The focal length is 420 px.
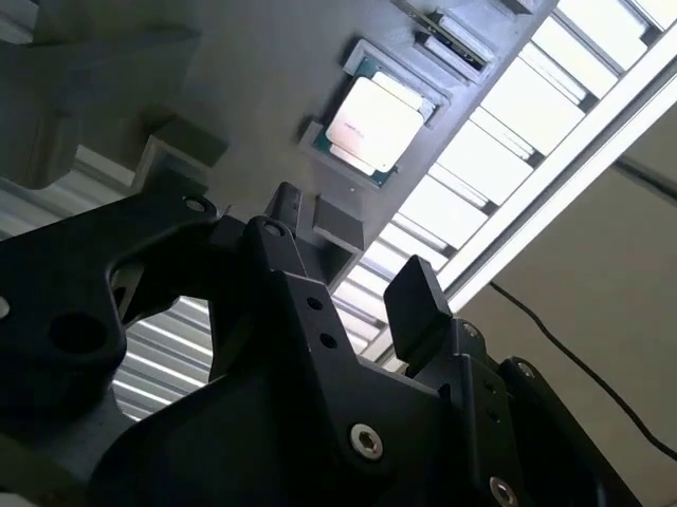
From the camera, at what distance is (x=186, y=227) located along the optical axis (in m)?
0.097

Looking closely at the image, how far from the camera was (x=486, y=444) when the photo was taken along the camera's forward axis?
0.074m

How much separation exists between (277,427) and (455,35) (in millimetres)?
189

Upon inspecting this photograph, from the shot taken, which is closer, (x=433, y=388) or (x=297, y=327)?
(x=297, y=327)

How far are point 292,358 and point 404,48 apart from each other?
0.634 feet

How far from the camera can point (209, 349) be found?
1.113ft

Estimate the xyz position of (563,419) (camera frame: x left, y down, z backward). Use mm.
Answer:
(-52, 39, -95)

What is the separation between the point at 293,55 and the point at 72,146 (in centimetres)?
13.9

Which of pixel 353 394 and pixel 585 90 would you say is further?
pixel 585 90

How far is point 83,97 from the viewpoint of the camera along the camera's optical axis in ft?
0.374

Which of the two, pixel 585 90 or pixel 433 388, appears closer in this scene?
pixel 433 388

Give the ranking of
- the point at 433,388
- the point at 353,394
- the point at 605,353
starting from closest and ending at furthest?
the point at 353,394
the point at 433,388
the point at 605,353

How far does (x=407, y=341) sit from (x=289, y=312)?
6.0cm

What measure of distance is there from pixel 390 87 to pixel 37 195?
9.14 inches

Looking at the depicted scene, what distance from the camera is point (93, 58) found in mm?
124

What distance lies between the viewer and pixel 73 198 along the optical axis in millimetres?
268

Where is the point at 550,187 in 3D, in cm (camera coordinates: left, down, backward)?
(-13.5, -4.2, -26.4)

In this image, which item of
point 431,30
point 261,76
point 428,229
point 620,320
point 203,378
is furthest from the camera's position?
point 620,320

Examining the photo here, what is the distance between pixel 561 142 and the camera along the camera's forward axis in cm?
24.8

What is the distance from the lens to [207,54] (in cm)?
21.8

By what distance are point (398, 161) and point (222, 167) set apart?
105 mm

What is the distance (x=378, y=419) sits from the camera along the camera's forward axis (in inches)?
2.64

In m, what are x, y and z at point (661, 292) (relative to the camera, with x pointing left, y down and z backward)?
(-0.608, 0.074, -0.777)
